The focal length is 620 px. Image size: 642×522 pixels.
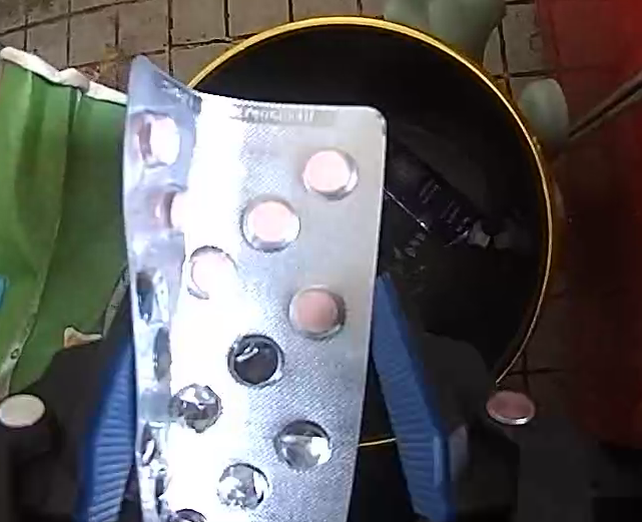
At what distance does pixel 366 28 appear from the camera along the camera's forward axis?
33.1cm

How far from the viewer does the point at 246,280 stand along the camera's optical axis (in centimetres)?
12.4

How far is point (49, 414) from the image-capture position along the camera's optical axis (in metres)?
0.08

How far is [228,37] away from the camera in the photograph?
2.915 ft

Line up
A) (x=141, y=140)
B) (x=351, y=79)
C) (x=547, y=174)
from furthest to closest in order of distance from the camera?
(x=351, y=79)
(x=547, y=174)
(x=141, y=140)

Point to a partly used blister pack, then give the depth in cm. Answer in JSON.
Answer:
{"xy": [252, 340], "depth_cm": 12.5}

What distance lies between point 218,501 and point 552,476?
83mm

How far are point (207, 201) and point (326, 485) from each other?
68 millimetres

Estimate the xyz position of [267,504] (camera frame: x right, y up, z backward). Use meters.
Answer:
(-0.011, -0.055, -0.132)

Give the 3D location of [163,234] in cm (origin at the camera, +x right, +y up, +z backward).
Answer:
(-3.0, 0.5, -11.5)

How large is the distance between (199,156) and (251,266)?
0.081 feet

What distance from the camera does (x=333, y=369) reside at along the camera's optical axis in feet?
0.42

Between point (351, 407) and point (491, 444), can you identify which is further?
point (351, 407)

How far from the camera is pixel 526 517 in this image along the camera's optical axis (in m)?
0.07

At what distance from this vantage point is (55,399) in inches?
3.31

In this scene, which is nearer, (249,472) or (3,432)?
(3,432)

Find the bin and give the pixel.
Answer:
(475, 209)

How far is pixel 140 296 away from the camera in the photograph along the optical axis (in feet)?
0.35

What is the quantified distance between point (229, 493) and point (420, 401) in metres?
0.06
